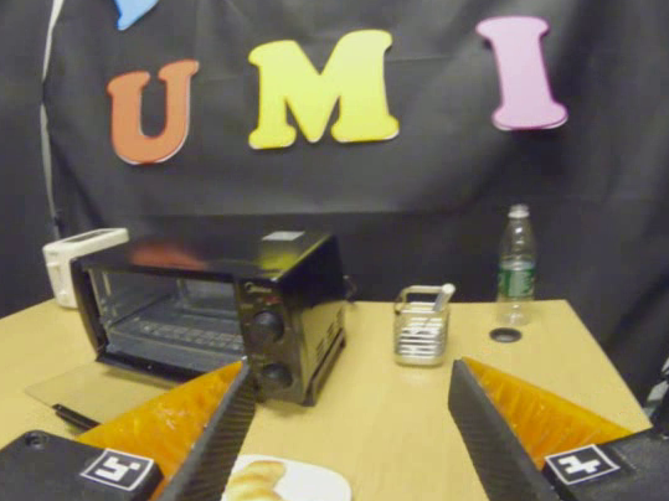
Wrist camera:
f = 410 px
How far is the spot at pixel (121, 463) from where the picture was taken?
72mm
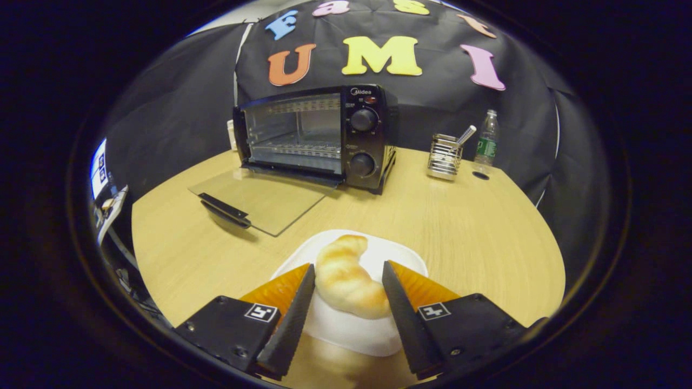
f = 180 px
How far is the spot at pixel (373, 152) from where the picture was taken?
246mm
